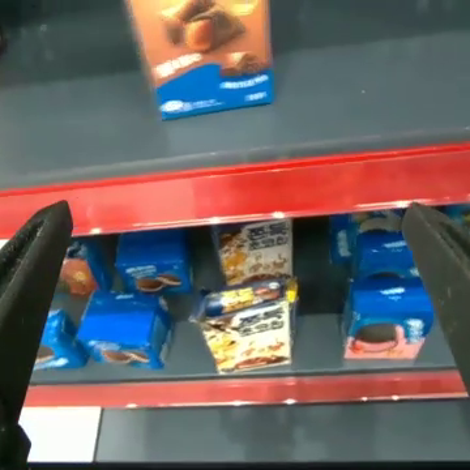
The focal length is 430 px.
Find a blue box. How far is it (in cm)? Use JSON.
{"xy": [153, 253], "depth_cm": 67.7}
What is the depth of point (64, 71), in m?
0.41
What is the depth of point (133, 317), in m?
0.61
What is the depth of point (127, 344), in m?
0.60
